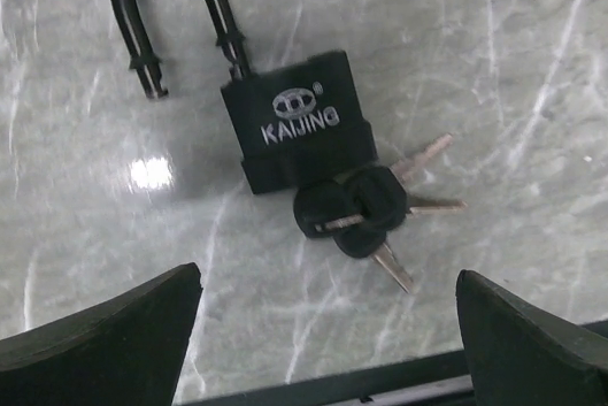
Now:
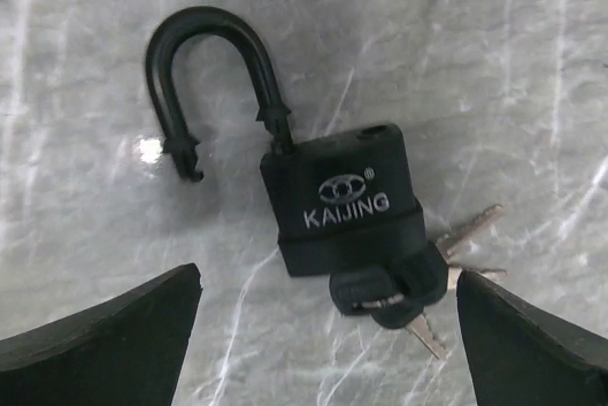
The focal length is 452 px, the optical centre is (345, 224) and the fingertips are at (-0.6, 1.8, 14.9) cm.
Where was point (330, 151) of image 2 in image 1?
[283, 71]
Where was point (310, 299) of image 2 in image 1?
[279, 230]
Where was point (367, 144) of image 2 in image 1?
[315, 62]
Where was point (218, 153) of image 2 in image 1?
[185, 85]
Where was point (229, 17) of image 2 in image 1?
out of view
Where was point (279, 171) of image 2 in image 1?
[238, 92]
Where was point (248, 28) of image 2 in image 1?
out of view
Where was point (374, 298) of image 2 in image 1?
[334, 217]
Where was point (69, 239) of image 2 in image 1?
[50, 172]
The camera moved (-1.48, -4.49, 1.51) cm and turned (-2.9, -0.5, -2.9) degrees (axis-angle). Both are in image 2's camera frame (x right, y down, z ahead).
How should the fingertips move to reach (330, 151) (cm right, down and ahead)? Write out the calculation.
Same point in image 1: (283, 71)
Lens distortion: small
With the camera's turn undone = (283, 71) rotated by (2.9, 0.5, 2.9) degrees = (294, 42)
Shift in y = 42 - 151 = -109 px
Pixels from centre = 42 - 224 = -182 px
Depth = (focal length × move down - pixels from centre × move ahead) / shift = (452 × (-4.49) - (-182) × 1.51) / (-109) = (-2029.48 - (-274.82)) / (-109) = -1754.66 / (-109) = 16.1 cm
Right of the camera = (x - centre x) × depth / focal length = (330 - 345) × 16.1 / 452 = -0.5 cm
Down from the camera = (y - centre y) × depth / focal length = (151 - 224) × 16.1 / 452 = -2.6 cm
Offset = (right, down, depth) - fingertips = (-0.5, -2.6, 16.1) - (-0.6, 1.8, 14.9) = (0.1, -4.4, 1.2) cm
Between the fingers? no
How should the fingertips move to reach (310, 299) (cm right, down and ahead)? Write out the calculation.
Same point in image 1: (279, 230)
Lens distortion: small
With the camera's turn undone = (279, 230) rotated by (2.9, 0.5, 2.9) degrees = (283, 204)
Shift in y = 204 - 299 = -95 px
Pixels from centre = 204 - 224 = -20 px
Depth = (focal length × move down - pixels from centre × move ahead) / shift = (452 × (-4.49) - (-20) × 1.51) / (-95) = (-2029.48 - (-30.2)) / (-95) = -1999.28 / (-95) = 21.0 cm
Right of the camera = (x - centre x) × depth / focal length = (310 - 345) × 21.0 / 452 = -1.6 cm
Down from the camera = (y - centre y) × depth / focal length = (299 - 224) × 21.0 / 452 = 3.5 cm
Offset = (right, down, depth) - fingertips = (-1.6, 3.5, 21.0) - (-0.6, 1.8, 14.9) = (-1.0, 1.7, 6.1) cm
Between the fingers? no
